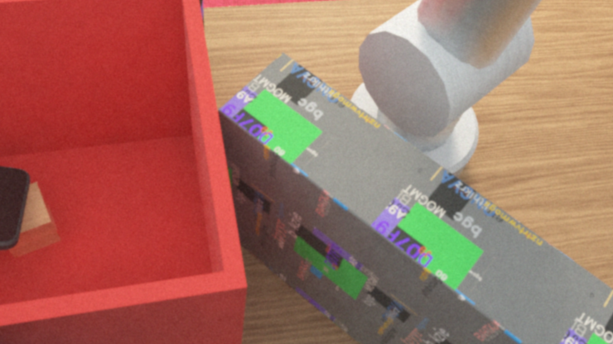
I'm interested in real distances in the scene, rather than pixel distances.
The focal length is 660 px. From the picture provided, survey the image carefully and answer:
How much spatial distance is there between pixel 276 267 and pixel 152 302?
18.5 cm

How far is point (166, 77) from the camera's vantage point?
1.532 feet

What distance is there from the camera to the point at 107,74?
45.1cm

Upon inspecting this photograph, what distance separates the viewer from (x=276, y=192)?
0.389 m

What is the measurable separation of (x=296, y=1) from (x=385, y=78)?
1088 mm

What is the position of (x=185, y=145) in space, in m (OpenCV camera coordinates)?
(-0.099, -0.021, 0.535)

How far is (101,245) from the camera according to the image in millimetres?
487

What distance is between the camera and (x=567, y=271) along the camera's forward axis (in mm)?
340

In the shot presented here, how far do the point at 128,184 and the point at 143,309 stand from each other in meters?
0.219

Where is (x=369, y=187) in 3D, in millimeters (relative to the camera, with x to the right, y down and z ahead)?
(33, 8, 351)

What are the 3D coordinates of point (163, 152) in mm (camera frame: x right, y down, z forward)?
(-115, -16, 530)

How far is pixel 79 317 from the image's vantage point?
0.302 metres

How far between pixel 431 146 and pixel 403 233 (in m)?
0.186

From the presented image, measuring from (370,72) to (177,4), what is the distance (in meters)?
0.141

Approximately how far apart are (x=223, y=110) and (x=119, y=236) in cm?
17.8

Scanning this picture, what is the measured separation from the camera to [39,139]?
0.502 meters

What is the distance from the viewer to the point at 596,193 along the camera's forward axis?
1.838ft

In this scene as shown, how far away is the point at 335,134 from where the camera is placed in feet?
1.198
